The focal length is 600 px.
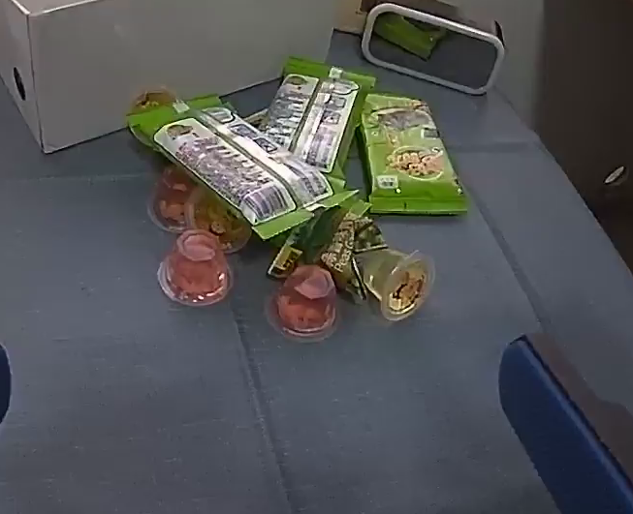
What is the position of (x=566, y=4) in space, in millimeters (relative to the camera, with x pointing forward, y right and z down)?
(896, 442, -416)

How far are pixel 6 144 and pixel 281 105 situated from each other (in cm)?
21.9

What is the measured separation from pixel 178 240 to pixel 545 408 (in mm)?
285

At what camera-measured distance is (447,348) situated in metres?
0.377

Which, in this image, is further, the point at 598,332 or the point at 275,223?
the point at 598,332

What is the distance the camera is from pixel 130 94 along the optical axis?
0.426m

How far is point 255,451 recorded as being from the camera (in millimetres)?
311

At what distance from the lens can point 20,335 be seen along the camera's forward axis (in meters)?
0.320

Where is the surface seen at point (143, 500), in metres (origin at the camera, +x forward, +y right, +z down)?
(0.280, -0.084, 0.128)

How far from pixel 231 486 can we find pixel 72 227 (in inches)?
7.91

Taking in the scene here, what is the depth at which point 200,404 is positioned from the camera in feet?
1.055

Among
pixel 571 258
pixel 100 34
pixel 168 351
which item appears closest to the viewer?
pixel 168 351

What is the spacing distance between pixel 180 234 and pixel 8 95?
0.233 m

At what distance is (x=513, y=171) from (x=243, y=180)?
10.65 inches

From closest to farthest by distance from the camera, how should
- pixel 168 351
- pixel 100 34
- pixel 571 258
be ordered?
pixel 168 351 < pixel 100 34 < pixel 571 258

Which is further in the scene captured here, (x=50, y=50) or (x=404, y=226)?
(x=404, y=226)

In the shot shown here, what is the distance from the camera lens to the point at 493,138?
20.99 inches

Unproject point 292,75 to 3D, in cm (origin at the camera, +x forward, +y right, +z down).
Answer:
(49.4, -2.0, -15.5)

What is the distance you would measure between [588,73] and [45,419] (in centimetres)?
110.8

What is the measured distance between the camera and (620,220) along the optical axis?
1.467 meters

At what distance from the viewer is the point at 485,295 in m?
0.411

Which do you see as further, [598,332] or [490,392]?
[598,332]

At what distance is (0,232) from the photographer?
0.360m
